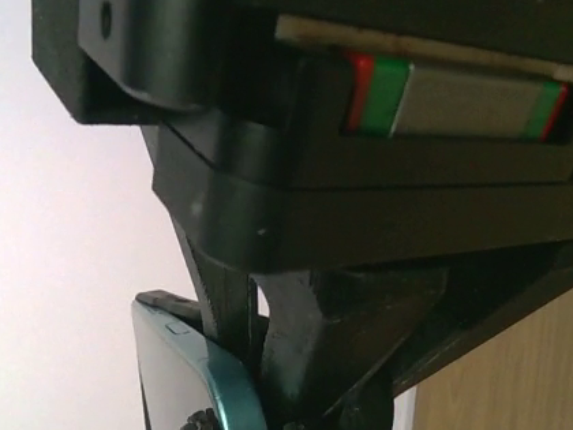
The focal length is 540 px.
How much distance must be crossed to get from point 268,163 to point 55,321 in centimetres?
47.3

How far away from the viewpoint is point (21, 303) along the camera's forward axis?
450 mm

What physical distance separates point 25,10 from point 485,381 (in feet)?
1.705

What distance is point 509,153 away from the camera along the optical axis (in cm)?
5.8

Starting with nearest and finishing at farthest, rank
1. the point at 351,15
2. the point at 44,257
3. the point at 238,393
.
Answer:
1. the point at 351,15
2. the point at 238,393
3. the point at 44,257

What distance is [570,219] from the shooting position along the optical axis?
7.2 centimetres

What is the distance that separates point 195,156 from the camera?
50 mm

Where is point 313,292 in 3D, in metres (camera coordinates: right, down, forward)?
(0.003, 0.009, 0.063)

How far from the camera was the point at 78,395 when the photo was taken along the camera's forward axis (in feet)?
1.511

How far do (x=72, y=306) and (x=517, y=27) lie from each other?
47.6 cm

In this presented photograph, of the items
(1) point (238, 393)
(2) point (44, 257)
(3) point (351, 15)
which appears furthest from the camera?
(2) point (44, 257)

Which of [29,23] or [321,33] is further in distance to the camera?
[29,23]

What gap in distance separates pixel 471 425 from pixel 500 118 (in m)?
0.479

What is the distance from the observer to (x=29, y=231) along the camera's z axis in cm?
45.8

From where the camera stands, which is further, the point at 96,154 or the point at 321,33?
the point at 96,154

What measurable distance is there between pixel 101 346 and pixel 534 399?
36.6 cm

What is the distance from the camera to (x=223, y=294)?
10.8 centimetres

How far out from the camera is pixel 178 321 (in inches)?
5.36

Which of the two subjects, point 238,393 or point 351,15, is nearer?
point 351,15

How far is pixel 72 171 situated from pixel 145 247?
0.310 ft

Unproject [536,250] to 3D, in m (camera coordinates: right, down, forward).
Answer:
(0.037, 0.005, 0.081)

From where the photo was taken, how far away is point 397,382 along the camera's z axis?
0.093 meters

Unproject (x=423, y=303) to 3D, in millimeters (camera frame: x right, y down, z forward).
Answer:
(17, 11, 67)
